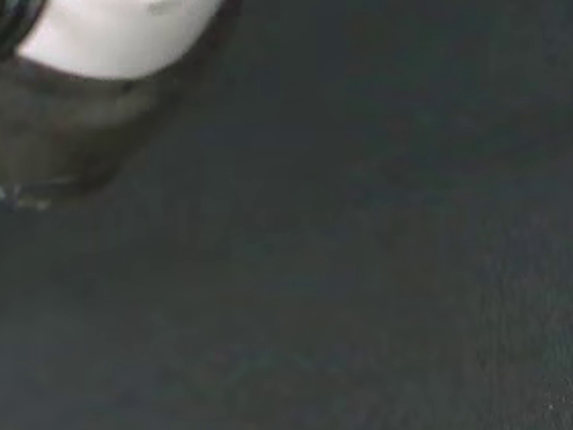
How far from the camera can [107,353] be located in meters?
0.35

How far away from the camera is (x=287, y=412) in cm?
31.6

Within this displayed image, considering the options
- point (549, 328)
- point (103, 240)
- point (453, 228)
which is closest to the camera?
point (549, 328)

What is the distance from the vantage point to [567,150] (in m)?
0.35

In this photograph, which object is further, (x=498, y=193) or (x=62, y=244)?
(x=62, y=244)

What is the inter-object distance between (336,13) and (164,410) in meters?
0.16

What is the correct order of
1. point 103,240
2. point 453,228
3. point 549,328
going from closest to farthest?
point 549,328
point 453,228
point 103,240

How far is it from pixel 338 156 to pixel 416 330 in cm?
7.5

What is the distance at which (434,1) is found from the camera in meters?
0.41

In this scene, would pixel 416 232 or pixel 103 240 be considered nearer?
pixel 416 232

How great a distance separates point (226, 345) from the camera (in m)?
0.34

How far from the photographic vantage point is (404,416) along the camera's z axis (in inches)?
11.96

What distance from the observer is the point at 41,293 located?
1.232 feet

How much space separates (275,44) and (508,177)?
0.11 m

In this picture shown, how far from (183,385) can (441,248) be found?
78 mm

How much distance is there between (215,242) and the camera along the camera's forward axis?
0.37 meters

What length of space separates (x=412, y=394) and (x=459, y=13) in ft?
0.48

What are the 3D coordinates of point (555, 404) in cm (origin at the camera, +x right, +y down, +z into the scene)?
(6.3, 4.4, 29.3)

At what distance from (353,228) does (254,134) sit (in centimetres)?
5.9

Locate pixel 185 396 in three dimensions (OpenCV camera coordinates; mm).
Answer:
(-27, 48, 330)

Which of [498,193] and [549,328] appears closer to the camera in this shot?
[549,328]

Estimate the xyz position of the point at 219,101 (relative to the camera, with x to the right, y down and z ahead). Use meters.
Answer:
(-0.022, -0.037, 0.413)

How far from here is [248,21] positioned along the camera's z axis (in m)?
0.44
